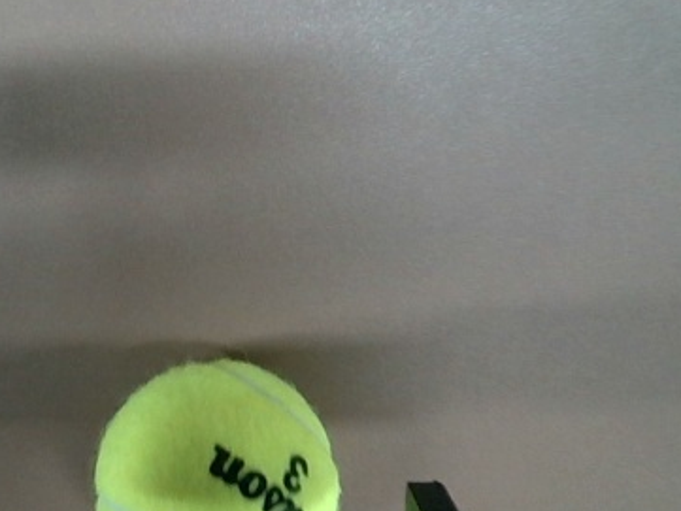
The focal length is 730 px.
What depth does the camera see point (304, 370) at?
about 23.3 cm

How much distance separates the camera from point (149, 164)?
about 21.0 cm

Depth estimate for point (199, 274), please.
about 22.1 cm

How much distance separates the camera from point (602, 470)?
about 25.3 cm

